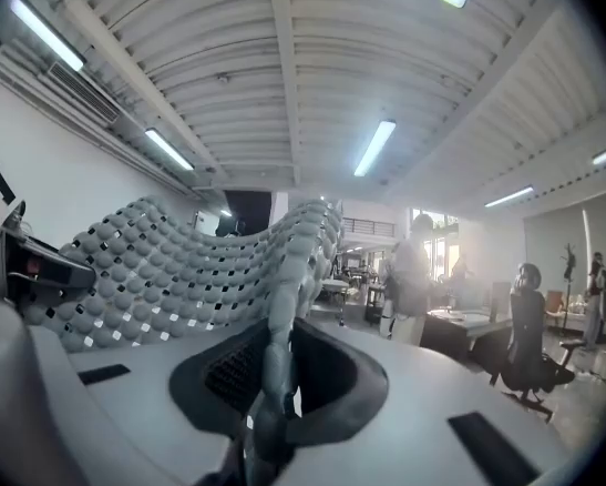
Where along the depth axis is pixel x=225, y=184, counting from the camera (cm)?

351.5 centimetres

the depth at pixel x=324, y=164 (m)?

2.826 metres

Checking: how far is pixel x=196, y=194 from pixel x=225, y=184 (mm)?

1098 millimetres

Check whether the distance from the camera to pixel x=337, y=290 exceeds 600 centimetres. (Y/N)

N

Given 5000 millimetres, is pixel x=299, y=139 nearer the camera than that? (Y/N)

Y

